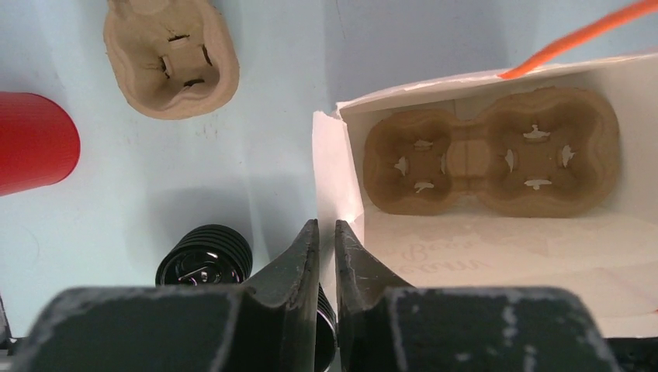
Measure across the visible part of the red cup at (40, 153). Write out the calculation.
Real size ≈ 9.9 cm
Endpoints: (40, 95), (40, 186)
Size in the image = 186 - 95 = 91 px
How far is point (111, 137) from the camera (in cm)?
38.1
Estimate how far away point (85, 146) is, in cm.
38.3
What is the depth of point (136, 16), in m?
0.30
